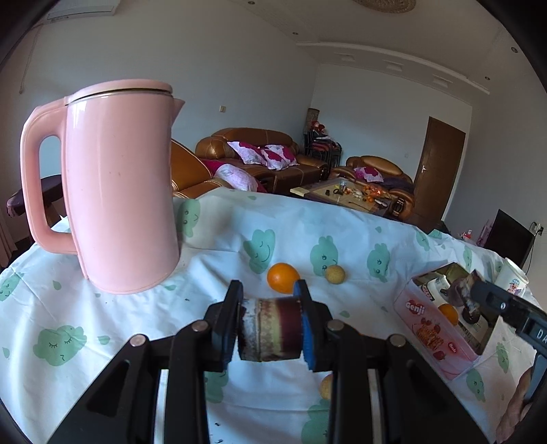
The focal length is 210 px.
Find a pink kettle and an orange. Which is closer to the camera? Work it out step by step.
Pink kettle: at (112, 128), depth ≈ 11.9 cm
Orange: at (283, 275), depth ≈ 22.8 cm
Comparison: 11.9 < 22.8
Closer to the camera: pink kettle
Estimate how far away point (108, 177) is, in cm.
13.5
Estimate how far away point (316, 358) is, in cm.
6.6
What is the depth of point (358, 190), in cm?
205.6
